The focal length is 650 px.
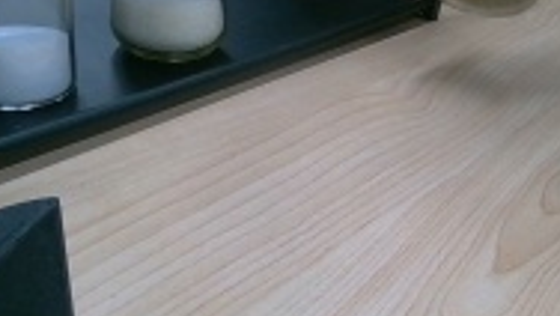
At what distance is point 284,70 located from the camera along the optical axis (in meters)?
0.402

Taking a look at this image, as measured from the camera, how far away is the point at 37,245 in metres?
0.086

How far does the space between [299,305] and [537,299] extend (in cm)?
9.2

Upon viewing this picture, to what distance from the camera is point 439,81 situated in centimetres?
41.1

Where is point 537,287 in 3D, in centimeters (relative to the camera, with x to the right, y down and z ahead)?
(10.0, 5.0, 24.5)

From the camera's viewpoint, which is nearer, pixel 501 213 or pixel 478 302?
pixel 478 302

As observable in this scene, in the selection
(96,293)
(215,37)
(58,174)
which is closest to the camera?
(96,293)

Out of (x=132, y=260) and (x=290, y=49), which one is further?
(x=290, y=49)

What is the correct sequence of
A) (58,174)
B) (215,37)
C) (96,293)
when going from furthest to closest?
1. (215,37)
2. (58,174)
3. (96,293)

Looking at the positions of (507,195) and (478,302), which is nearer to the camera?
(478,302)

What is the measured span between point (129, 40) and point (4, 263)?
0.315 meters

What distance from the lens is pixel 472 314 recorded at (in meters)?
0.230

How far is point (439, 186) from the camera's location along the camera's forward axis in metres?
0.302

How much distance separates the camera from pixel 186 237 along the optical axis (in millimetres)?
250

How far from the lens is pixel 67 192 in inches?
10.66

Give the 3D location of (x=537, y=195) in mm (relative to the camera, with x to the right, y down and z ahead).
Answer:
(123, 18, 304)

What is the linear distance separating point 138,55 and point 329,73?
4.53 inches

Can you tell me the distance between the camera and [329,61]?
16.57 inches

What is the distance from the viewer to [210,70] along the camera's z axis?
0.361m

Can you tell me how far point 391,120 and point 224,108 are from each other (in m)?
0.092

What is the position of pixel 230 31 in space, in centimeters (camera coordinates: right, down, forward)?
(-3.1, -8.2, 42.4)

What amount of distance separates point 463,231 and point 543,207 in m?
0.050

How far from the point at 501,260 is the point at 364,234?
5.6 centimetres
